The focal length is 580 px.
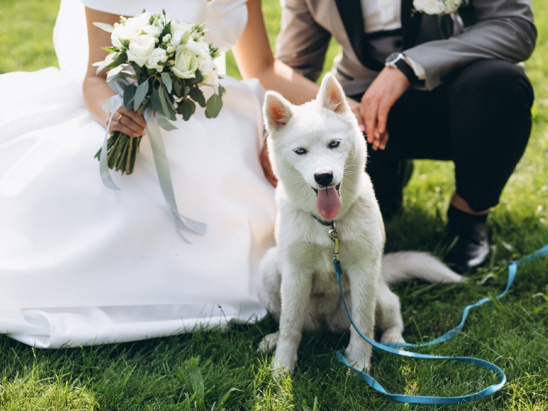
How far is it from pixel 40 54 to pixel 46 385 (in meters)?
4.50

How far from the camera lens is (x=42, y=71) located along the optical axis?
9.99ft

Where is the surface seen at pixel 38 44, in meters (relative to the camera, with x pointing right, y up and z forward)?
(-2.41, 1.64, 5.97)

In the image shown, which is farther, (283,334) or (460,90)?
(460,90)

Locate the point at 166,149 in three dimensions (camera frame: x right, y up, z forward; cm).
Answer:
(-49, 25, 263)

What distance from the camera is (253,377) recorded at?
2230 millimetres

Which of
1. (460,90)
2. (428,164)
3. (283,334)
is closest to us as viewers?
(283,334)

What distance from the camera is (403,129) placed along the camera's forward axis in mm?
3068

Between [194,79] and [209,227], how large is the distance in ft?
2.29

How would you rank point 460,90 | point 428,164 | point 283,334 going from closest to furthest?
point 283,334
point 460,90
point 428,164

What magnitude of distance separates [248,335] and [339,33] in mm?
1668

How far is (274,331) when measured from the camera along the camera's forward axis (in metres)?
2.61

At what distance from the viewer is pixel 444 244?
3.19 meters

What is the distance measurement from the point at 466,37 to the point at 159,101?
1.54 m

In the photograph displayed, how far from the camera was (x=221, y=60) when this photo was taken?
3061 mm

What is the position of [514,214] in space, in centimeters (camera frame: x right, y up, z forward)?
(139, -5, 337)

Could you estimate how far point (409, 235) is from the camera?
3262mm

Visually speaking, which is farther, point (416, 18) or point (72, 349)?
point (416, 18)

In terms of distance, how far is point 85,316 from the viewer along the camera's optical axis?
2463mm

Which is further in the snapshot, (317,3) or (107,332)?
(317,3)

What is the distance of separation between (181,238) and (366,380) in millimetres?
1005

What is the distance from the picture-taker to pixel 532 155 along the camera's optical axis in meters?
4.02

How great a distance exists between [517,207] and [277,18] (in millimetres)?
4047
